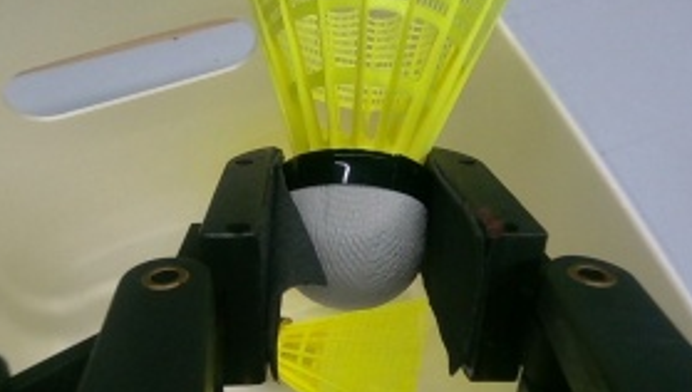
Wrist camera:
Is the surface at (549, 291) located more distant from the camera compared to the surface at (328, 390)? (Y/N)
N
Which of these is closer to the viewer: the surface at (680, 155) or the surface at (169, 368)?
the surface at (169, 368)
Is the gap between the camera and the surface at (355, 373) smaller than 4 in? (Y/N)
N
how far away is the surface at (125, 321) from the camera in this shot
roughly 2.6 in
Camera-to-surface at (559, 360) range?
roughly 2.8 in
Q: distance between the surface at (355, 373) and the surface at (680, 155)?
roughly 9.0 in
